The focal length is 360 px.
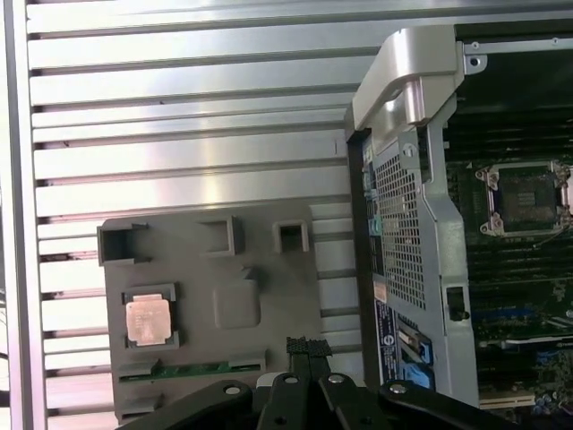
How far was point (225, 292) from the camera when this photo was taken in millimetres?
228

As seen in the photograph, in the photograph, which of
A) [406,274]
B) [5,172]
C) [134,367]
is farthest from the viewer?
[5,172]

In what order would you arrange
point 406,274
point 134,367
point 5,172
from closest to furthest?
point 406,274 < point 134,367 < point 5,172

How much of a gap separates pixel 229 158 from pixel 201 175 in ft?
0.113

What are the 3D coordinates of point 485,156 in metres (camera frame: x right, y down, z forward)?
(0.206, -0.065, 0.363)

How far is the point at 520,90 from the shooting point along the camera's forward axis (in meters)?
0.306

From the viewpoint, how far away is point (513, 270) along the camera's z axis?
359 mm

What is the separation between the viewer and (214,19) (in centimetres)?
38.1

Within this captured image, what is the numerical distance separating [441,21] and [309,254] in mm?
294

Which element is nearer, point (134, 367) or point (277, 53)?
point (134, 367)

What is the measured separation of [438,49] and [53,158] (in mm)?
376

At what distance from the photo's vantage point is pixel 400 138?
22.4 centimetres

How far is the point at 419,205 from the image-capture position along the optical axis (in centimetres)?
22.9

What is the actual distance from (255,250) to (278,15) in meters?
0.255

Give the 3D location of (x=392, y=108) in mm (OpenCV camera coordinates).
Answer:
(79, -82, 261)

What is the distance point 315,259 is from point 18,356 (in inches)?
12.73

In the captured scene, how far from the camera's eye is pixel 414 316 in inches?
9.93

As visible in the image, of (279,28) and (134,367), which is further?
(279,28)

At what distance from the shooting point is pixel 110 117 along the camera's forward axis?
0.375m

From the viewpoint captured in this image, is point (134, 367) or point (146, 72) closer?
point (134, 367)

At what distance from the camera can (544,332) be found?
0.295 m

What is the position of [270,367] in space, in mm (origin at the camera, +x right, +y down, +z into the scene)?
(-16, 152, 361)

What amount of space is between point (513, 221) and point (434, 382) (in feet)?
0.717
